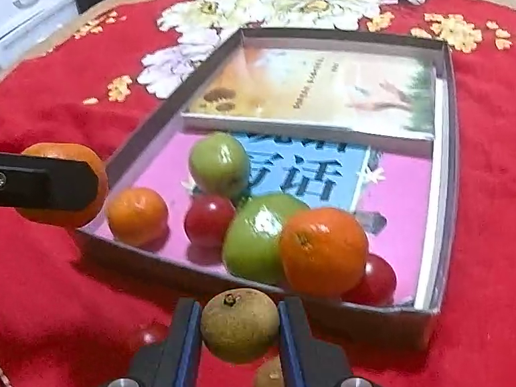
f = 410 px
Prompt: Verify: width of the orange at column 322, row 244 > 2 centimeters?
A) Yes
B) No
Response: A

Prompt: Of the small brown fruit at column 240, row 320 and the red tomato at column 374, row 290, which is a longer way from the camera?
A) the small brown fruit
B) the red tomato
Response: B

